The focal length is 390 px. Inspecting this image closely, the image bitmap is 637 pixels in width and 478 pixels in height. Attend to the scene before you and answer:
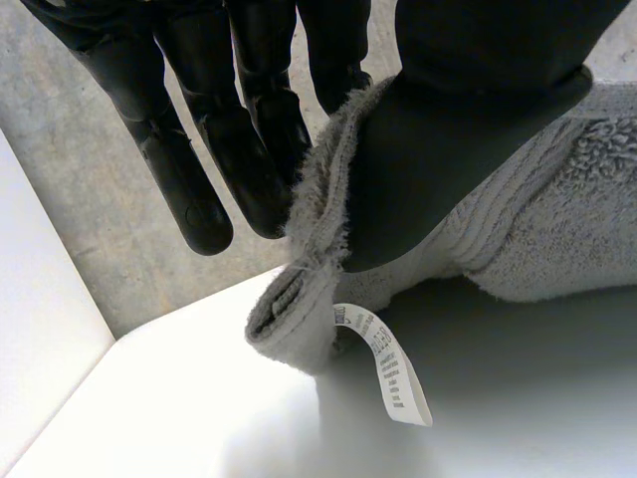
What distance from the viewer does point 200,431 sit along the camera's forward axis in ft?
0.86

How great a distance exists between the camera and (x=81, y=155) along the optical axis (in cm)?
55.7

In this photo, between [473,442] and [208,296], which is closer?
[473,442]

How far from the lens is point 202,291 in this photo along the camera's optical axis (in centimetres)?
61.5

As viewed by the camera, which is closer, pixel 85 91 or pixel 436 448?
pixel 436 448

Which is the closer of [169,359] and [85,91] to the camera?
[169,359]

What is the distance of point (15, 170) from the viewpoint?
526mm

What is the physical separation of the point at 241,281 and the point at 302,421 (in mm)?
411

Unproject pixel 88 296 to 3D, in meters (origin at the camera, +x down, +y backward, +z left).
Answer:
(0.079, -0.565, 0.337)

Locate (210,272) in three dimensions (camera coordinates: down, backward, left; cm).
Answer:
(4.7, -61.5, 17.1)

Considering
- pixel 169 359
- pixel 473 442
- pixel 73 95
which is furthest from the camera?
pixel 73 95

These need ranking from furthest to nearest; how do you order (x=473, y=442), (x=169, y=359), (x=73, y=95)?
(x=73, y=95)
(x=169, y=359)
(x=473, y=442)

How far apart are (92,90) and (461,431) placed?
613 mm

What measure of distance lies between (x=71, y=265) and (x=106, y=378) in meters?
0.20

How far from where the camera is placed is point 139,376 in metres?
0.40

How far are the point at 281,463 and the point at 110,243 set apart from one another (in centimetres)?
49.2

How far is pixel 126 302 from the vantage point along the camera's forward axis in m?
0.60

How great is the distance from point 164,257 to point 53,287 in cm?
15.0

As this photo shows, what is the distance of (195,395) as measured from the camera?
1.020ft

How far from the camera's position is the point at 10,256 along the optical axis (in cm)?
44.4

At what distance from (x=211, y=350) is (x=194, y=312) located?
178mm

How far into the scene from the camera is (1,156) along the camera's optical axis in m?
0.51

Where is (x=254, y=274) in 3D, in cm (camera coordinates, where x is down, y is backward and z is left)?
(5.1, -62.4, 10.4)
